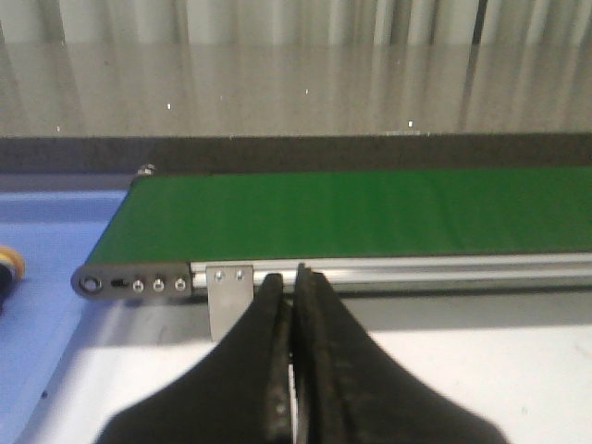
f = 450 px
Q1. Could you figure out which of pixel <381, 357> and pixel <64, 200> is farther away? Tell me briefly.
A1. Pixel <64, 200> is further.

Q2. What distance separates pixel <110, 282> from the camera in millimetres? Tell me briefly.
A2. Depth: 320 millimetres.

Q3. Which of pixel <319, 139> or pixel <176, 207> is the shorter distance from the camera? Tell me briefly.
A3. Pixel <176, 207>, I think.

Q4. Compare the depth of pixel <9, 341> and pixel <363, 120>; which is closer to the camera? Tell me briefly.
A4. Pixel <9, 341> is the nearer one.

